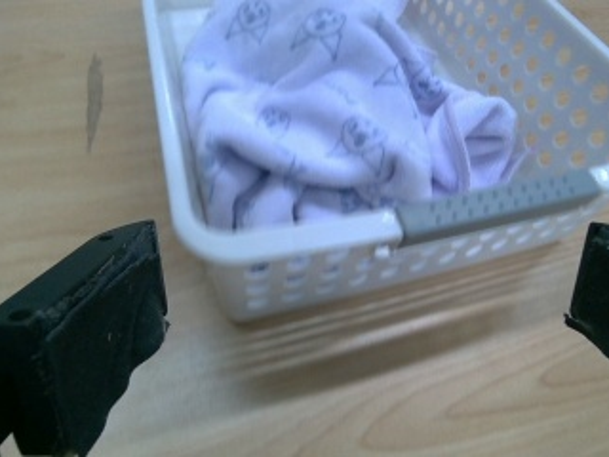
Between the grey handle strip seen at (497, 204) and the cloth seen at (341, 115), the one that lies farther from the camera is the cloth.
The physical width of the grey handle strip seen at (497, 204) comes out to 1.2 cm.
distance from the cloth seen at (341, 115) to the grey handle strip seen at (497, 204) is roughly 8.3 cm
